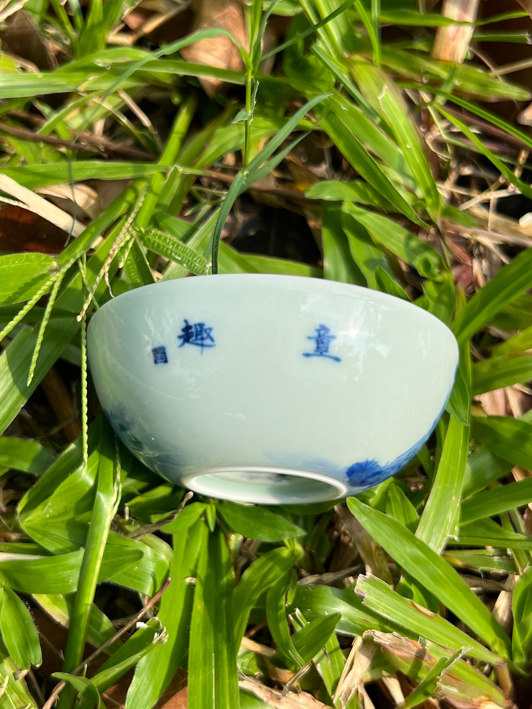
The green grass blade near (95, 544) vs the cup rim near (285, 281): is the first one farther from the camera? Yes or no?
yes
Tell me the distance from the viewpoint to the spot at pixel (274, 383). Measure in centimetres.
The spot at pixel (274, 383) has a depth from the camera of 15.9 centimetres.
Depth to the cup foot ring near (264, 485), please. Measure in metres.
The cup foot ring near (264, 485) appears at a camera distance of 0.205 metres.
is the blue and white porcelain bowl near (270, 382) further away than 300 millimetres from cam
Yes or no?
no
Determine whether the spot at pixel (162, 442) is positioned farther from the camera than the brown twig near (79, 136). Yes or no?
no
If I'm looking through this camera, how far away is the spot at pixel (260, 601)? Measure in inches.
The camera sees the spot at pixel (260, 601) at a depth of 7.9 inches.
